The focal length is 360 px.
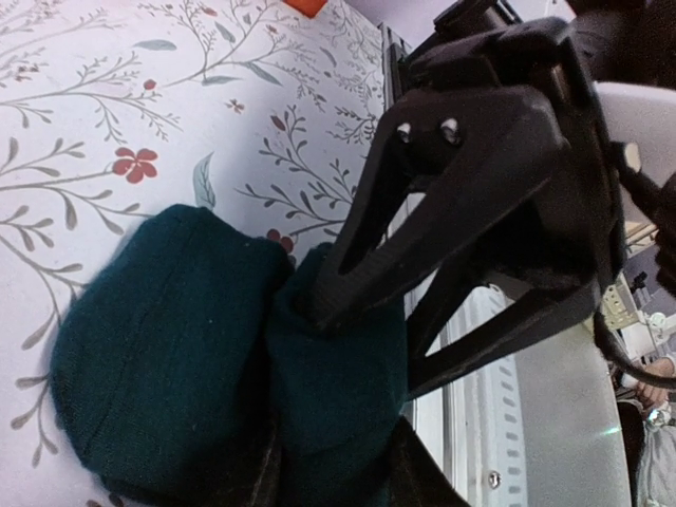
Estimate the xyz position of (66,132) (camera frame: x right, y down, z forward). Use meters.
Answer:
(-0.094, -0.041, 0.098)

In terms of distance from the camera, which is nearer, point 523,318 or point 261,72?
point 523,318

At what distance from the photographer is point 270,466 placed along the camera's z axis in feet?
0.230

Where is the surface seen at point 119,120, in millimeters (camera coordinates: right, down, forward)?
(-82, -49, 116)

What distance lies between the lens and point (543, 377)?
0.246 meters

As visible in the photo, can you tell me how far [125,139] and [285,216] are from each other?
7.3 centimetres

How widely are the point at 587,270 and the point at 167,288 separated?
12.3 centimetres

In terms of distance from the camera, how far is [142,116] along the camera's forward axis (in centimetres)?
12.3

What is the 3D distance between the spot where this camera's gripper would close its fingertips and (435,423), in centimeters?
7.5

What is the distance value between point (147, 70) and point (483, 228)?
154 mm

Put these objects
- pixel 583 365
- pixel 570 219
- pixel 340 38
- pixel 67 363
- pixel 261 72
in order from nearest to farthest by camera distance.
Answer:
pixel 67 363 < pixel 570 219 < pixel 261 72 < pixel 340 38 < pixel 583 365

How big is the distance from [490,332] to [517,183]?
0.047 metres

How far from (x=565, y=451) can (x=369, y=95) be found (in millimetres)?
343

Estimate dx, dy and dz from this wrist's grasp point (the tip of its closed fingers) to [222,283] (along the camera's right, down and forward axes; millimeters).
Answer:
(-33, -42, 7)

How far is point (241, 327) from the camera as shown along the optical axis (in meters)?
0.097

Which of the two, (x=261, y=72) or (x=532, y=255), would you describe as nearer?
(x=532, y=255)

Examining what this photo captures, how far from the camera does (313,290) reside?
0.102 meters

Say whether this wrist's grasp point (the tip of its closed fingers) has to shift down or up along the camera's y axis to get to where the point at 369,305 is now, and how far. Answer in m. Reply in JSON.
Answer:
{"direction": "up", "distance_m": 0.037}

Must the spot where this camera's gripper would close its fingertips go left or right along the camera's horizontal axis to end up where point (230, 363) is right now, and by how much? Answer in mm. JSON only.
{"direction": "left", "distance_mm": 28}

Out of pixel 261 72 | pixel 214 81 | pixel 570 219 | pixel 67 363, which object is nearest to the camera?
pixel 67 363

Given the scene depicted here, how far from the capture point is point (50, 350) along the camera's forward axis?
0.070 metres

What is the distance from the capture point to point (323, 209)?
0.169 m

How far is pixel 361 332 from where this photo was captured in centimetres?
9.3

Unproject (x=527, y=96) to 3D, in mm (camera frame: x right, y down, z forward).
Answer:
(45, -35, 70)

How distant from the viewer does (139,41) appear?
141mm

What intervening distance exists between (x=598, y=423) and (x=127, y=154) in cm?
49.9

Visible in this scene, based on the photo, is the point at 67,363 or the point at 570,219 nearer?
the point at 67,363
